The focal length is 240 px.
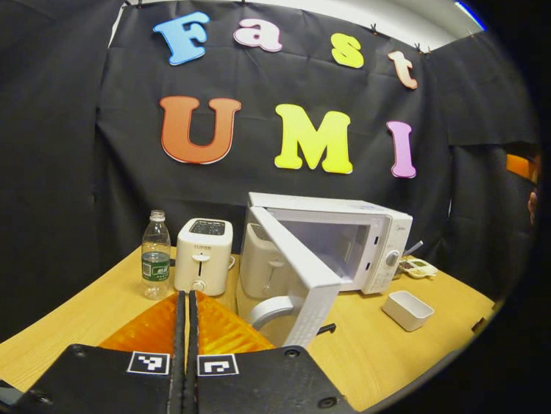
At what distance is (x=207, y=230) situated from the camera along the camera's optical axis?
1.694 ft

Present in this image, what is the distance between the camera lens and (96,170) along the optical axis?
64.0cm

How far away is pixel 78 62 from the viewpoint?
426 mm

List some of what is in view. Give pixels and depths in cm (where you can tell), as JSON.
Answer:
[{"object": "water bottle", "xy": [156, 255]}, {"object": "curved handle", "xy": [270, 310], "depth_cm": 17.6}, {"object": "white microwave", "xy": [377, 244], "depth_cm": 53.3}, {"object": "wooden table", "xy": [83, 320], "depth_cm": 24.8}, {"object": "white toaster", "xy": [204, 255], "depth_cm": 44.9}, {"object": "empty white dish", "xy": [408, 309]}]

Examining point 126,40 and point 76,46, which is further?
point 126,40

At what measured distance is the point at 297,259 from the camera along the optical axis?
206mm

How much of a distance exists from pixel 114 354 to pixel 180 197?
781 mm

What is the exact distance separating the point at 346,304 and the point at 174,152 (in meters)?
0.759

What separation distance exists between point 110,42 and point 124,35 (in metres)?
0.080

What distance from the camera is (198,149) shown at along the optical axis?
77.4 centimetres

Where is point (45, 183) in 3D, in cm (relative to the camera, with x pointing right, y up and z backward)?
(-64.8, 6.6, -43.1)

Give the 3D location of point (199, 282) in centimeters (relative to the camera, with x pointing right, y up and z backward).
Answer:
(-14.8, -18.4, -45.6)

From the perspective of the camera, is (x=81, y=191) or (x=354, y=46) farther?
(x=354, y=46)

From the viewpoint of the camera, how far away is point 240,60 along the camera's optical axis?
2.558 feet

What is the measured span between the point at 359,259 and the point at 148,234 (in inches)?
19.20

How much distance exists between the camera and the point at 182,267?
0.448m

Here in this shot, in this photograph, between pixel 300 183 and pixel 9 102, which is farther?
pixel 300 183

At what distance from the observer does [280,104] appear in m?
0.846
